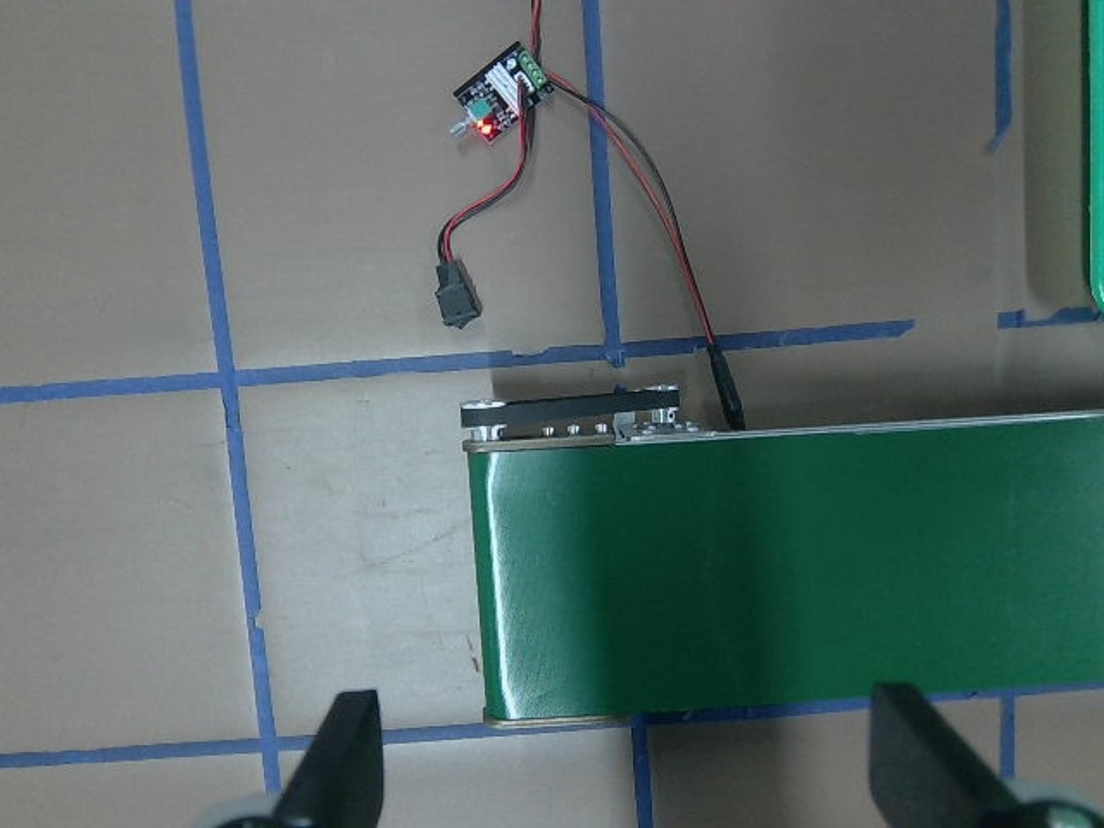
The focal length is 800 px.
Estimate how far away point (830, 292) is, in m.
0.491
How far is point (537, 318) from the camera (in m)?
0.492
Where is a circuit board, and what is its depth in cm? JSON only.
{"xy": [489, 95], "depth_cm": 47.2}
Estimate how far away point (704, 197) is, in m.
0.484
